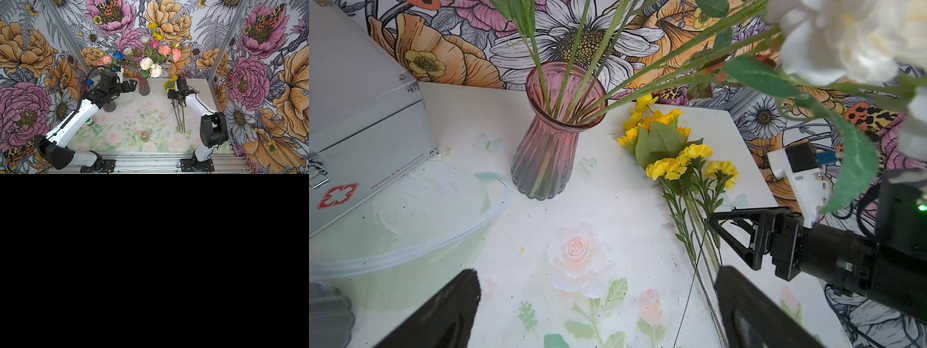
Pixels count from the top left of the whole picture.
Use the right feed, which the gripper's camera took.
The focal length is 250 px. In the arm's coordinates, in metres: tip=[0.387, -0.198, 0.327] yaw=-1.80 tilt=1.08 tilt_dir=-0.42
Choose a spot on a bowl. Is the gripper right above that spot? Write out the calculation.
Bowl: pixel (389, 221)
Going straight down, the gripper lands at: (521, 308)
Error right in the image: about -0.195 m
Error up in the image: about 0.094 m
Image right, in the arm's axes = (cos(yaw), sin(yaw)) = (cos(-1.80), sin(-1.80)) = (-0.227, -0.974)
Image up, in the arm's axes = (-sin(yaw), cos(yaw)) = (0.974, -0.227)
Move = error right * image right + error up * image up = -0.195 * (-0.227, -0.974) + 0.094 * (0.974, -0.227) = (0.136, 0.169) m
Target = tip + move = (0.387, -0.198) + (0.136, 0.169) = (0.523, -0.029) m
Length of the move = sqrt(0.136^2 + 0.169^2) = 0.217 m
Lined up (within 0.02 m)? 0.217 >= 0.02, so no
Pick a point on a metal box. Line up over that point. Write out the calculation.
Metal box: pixel (332, 102)
Going straight down, the gripper lands at: (521, 308)
Error right in the image: about -0.226 m
Error up in the image: about 0.158 m
Image right, in the arm's axes = (cos(yaw), sin(yaw)) = (cos(-1.80), sin(-1.80)) = (-0.227, -0.974)
Image up, in the arm's axes = (-sin(yaw), cos(yaw)) = (0.974, -0.227)
Move = error right * image right + error up * image up = -0.226 * (-0.227, -0.974) + 0.158 * (0.974, -0.227) = (0.205, 0.184) m
Target = tip + move = (0.387, -0.198) + (0.205, 0.184) = (0.592, -0.014) m
Length of the move = sqrt(0.205^2 + 0.184^2) = 0.275 m
Already lined up (within 0.02 m)? 0.275 >= 0.02, so no
